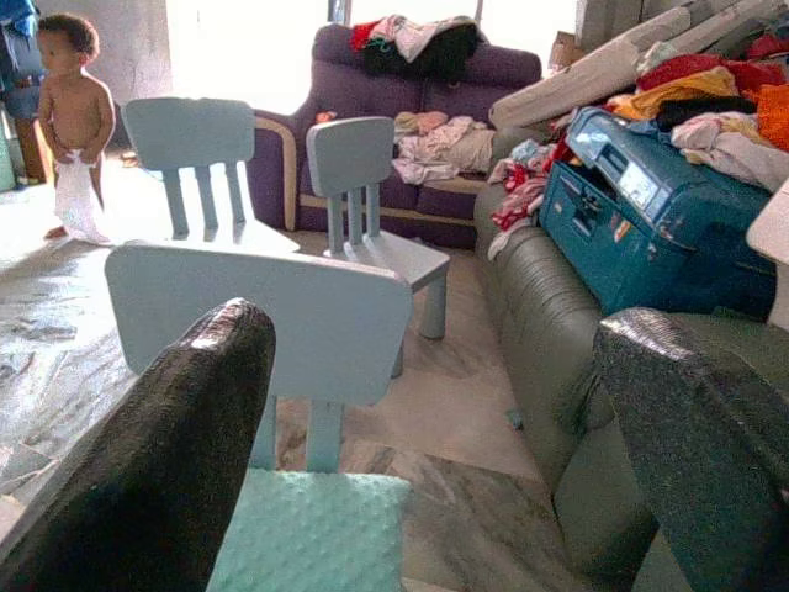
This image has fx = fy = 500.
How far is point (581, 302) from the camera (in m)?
0.892
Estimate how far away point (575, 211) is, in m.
1.005
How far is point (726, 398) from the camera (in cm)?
6.7
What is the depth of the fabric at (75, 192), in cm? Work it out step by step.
Physical size ≈ 24.7 cm
Endpoints: (69, 164), (86, 241)
Size in pixels = √((86 − 69)² + (241 − 164)²) = 79 px
Distance from the camera = focal length × physical size / size in pixels = 500 × 24.7 / 79 = 156.3 cm
